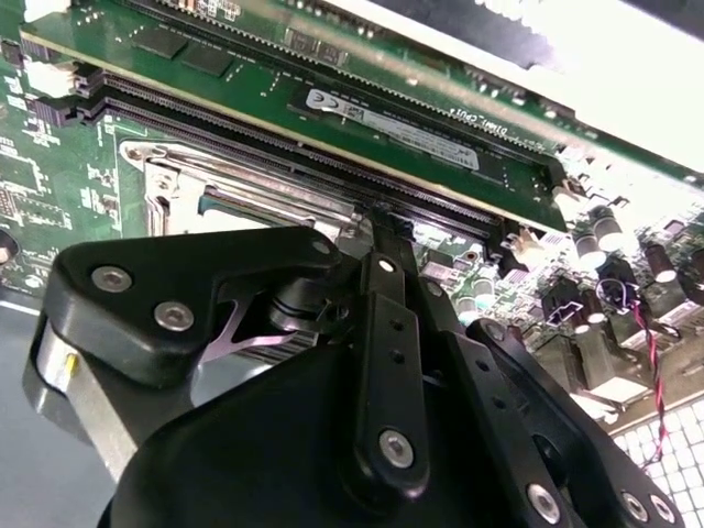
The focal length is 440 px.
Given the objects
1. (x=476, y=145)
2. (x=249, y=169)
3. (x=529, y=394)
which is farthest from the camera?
(x=249, y=169)

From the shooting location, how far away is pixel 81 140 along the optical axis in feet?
0.486

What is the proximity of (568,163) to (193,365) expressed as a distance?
0.120 m

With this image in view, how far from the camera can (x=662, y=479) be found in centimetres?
15.4

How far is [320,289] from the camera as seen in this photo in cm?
11.3

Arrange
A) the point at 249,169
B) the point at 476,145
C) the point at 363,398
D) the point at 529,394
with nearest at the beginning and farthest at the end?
the point at 363,398 → the point at 529,394 → the point at 476,145 → the point at 249,169

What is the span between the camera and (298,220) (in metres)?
0.157

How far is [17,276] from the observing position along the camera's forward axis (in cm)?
21.4

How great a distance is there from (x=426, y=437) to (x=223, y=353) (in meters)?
0.050

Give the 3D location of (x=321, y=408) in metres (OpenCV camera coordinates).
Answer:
(-0.005, 0.024, 0.072)

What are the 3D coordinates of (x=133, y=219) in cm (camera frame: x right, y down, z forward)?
(-8.6, -1.7, 17.3)

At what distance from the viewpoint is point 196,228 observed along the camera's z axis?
0.163m

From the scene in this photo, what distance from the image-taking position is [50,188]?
16.7 cm

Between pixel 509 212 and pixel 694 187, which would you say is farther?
pixel 694 187

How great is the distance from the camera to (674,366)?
161 millimetres

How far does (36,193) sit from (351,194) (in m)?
0.125

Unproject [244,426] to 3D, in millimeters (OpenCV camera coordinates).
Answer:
(-15, 24, 63)

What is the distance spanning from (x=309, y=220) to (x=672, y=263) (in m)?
0.131

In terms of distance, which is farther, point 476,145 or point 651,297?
point 651,297

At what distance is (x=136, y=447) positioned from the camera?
6.2cm

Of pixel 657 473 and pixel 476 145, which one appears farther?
pixel 657 473

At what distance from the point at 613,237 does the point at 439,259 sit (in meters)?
0.057

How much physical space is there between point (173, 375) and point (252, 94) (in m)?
0.067
